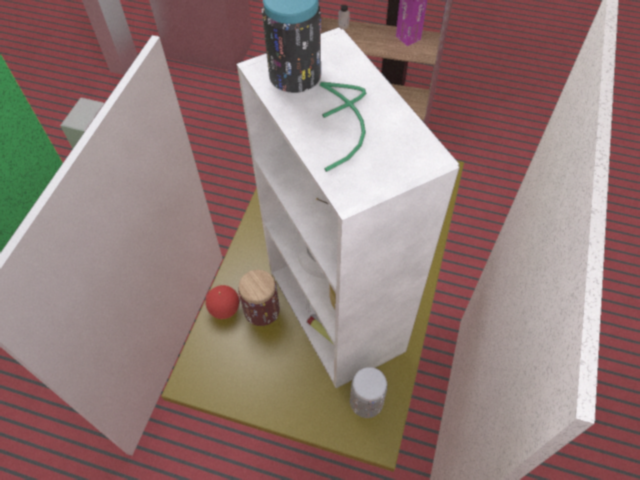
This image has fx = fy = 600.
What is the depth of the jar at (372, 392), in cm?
118.2
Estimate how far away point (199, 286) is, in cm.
234.6
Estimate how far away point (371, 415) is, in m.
1.220
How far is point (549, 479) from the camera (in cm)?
204.4
